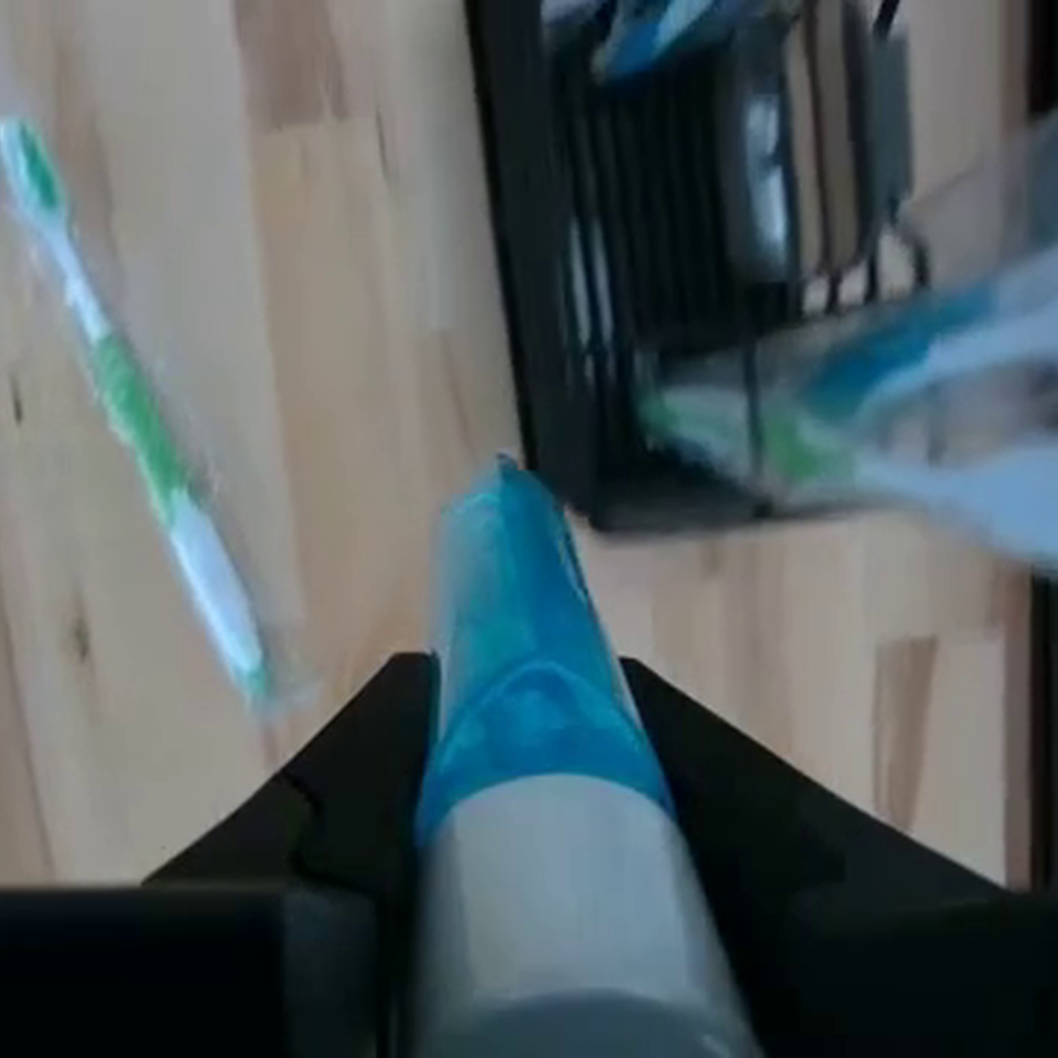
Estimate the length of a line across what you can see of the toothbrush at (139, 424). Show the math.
Actual size ≈ 19.1 cm
Edges: (2, 121), (264, 699)
Apparent size = sqrt((264 - 2)^2 + (699 - 121)^2) = 635 px
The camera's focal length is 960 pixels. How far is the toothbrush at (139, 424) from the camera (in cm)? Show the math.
Distance from the camera = focal length * actual size / apparent size = 960 * 19.1 / 635 = 28.9 cm
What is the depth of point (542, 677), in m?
0.08
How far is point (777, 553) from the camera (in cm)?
29.8
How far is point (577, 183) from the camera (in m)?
0.27
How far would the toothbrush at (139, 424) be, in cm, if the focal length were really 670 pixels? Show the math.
Distance from the camera = focal length * actual size / apparent size = 670 * 19.1 / 635 = 20.2 cm
